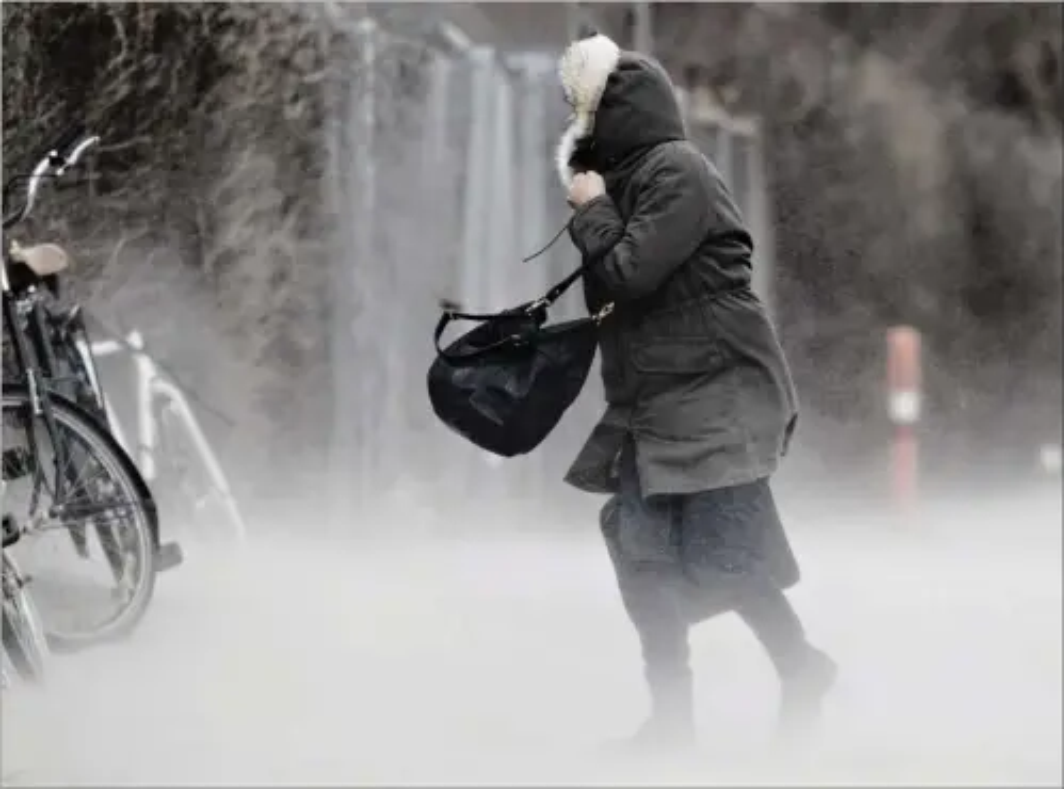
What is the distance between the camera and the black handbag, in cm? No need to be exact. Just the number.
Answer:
475
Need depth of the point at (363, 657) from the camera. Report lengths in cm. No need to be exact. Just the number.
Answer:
568
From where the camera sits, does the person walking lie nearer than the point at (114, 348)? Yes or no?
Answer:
Yes
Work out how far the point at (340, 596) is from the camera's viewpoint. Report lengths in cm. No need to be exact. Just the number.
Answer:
564
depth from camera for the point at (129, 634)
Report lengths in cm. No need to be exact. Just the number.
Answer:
556
